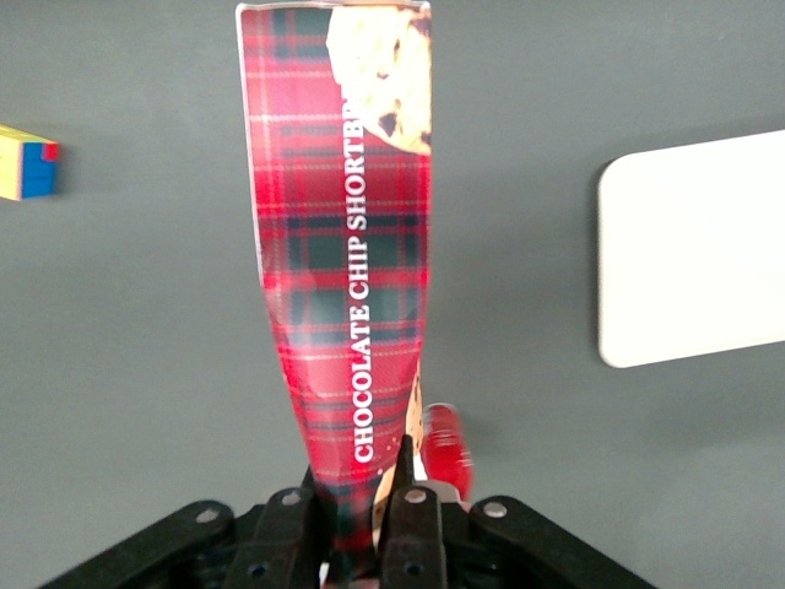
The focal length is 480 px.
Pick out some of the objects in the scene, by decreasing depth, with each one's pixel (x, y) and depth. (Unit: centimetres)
- white rectangular board: [692, 238], 57.4 cm
- red cylindrical object: [445, 455], 51.6 cm
- colorful toy block: [28, 161], 44.9 cm

